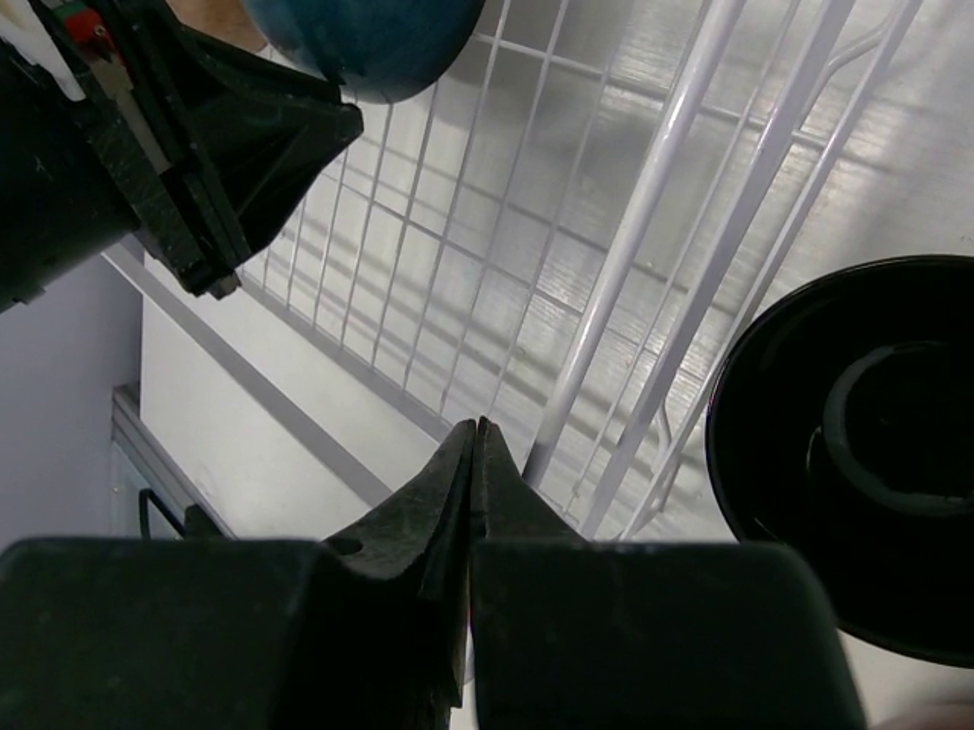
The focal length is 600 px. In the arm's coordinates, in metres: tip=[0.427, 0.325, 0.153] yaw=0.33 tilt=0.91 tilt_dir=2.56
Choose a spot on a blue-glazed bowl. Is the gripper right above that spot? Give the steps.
Blue-glazed bowl: at (384, 49)
Going straight down, the gripper lands at: (694, 353)
Error right in the picture ≈ -0.097 m
Error up in the picture ≈ 0.120 m
Picture right, in the arm's axes = (cos(yaw), sin(yaw)) = (cos(0.33), sin(0.33)) = (0.946, 0.324)
Picture up, in the arm's axes = (-sin(yaw), cos(yaw)) = (-0.324, 0.946)
Move = error right × picture right + error up × picture up = -0.097 × (0.946, 0.324) + 0.120 × (-0.324, 0.946) = (-0.131, 0.082) m
New position = tip + move = (0.427, 0.325) + (-0.131, 0.082) = (0.296, 0.407) m
Distance to move = √((-0.131)² + 0.082²) = 0.155 m
Lined up (within 0.02 m)? 0.155 ≥ 0.02, so no
